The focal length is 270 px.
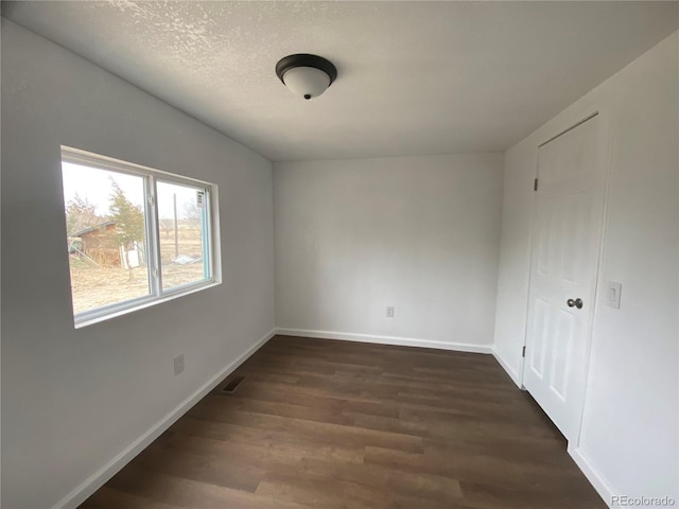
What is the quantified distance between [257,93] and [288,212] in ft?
6.07

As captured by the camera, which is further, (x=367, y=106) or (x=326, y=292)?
(x=326, y=292)

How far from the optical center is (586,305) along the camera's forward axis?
1638 mm

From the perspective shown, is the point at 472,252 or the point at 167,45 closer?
the point at 167,45

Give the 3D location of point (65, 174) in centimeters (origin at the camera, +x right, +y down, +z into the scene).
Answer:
(-140, -41, 138)

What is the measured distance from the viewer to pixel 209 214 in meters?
2.41

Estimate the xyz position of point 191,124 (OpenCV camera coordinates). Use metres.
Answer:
(-1.13, -0.99, 2.07)

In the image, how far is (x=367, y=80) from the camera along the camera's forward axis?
1.52m

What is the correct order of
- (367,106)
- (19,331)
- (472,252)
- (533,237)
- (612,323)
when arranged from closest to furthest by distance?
(19,331), (612,323), (367,106), (533,237), (472,252)

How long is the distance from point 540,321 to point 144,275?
2988mm

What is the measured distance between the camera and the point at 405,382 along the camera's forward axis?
2.52m

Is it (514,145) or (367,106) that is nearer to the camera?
(367,106)

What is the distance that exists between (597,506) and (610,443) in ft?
1.06

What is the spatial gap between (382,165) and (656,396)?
276 centimetres

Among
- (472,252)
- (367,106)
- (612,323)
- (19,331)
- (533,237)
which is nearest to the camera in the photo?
(19,331)

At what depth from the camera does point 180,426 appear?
6.39 ft

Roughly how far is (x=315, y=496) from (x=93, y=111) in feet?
7.69

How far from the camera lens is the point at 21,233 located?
1.14 meters

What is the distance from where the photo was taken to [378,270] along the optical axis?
3332 millimetres

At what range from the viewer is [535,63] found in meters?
1.36

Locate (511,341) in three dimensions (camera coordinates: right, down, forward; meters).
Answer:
(1.70, 0.86, 2.67)

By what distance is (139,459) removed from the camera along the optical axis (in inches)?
65.6

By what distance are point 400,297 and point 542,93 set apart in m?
2.29
